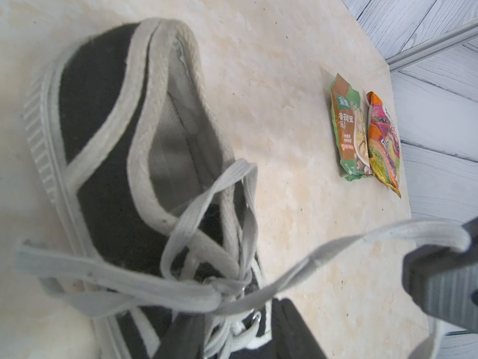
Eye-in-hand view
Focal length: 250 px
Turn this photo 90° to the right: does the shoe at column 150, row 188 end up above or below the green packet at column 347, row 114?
above
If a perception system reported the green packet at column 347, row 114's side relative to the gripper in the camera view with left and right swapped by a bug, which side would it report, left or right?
left
